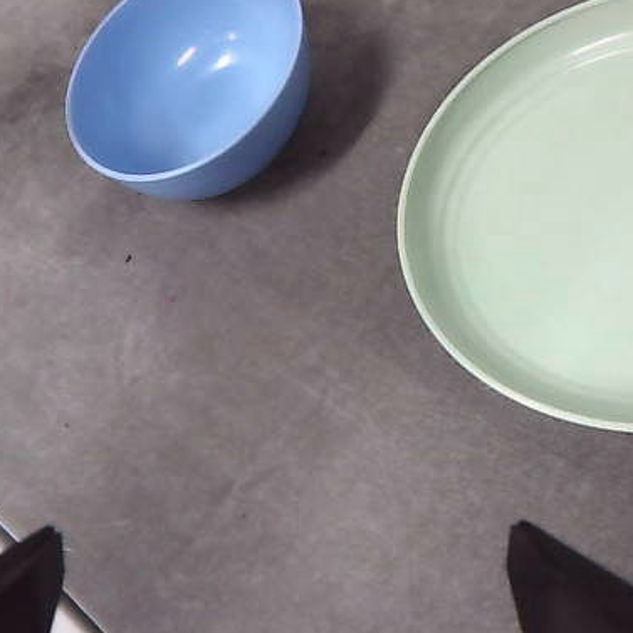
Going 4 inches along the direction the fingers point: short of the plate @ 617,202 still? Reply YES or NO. YES
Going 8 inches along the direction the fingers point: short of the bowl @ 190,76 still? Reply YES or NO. YES
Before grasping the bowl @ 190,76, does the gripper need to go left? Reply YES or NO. YES
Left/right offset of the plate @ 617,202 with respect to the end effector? right: 14.3 centimetres
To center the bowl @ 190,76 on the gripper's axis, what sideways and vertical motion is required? left: 5.6 centimetres / up: 7.0 centimetres
